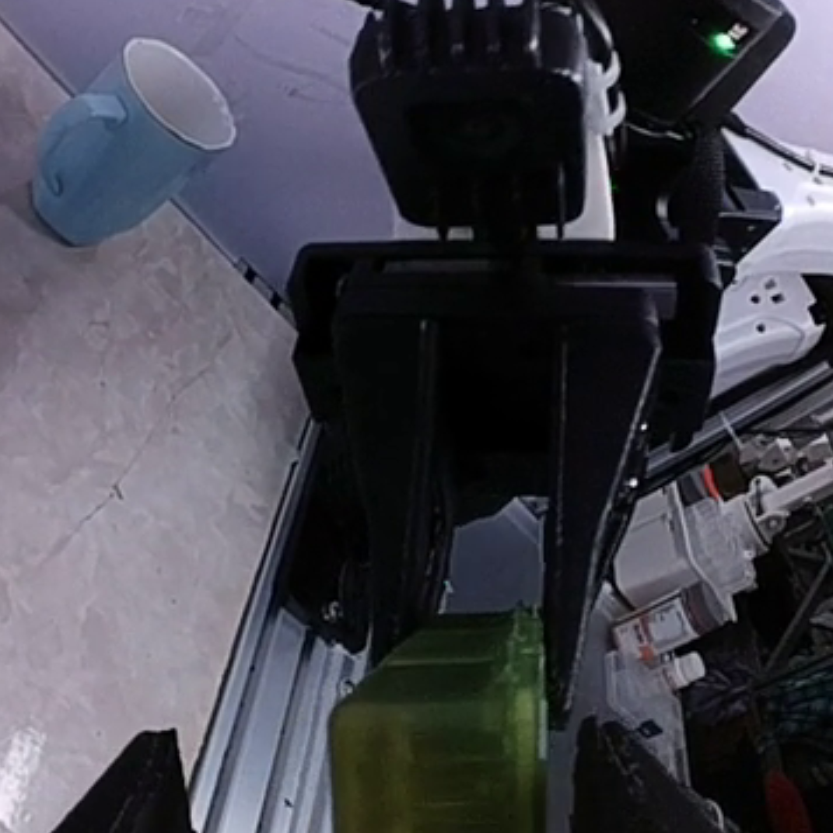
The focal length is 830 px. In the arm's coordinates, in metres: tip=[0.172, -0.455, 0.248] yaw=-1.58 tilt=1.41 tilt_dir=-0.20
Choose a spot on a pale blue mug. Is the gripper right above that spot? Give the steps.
Pale blue mug: at (122, 148)
Going straight down, the gripper lands at: (381, 766)
Error right in the picture: about -0.026 m
Error up in the picture: about 0.344 m
Picture right, in the arm's axes = (cos(yaw), sin(yaw)) = (cos(-1.58), sin(-1.58)) = (-0.009, -1.000)
Picture up, in the arm's axes = (-sin(yaw), cos(yaw)) = (1.000, -0.009)
Move = error right * picture right + error up * picture up = -0.026 * (-0.009, -1.000) + 0.344 * (1.000, -0.009) = (0.344, 0.023) m
Goal = tip + move = (0.172, -0.455) + (0.344, 0.023) = (0.516, -0.432) m
Length of the move = sqrt(0.344^2 + 0.023^2) = 0.345 m
Lined up (within 0.02 m)? 0.345 >= 0.02, so no
